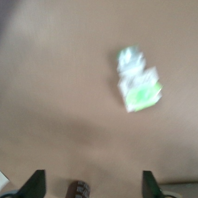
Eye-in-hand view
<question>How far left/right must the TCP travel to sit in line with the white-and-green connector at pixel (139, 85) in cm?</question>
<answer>4.5 cm to the right</answer>
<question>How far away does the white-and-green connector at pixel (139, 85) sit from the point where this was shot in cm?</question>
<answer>18.5 cm</answer>
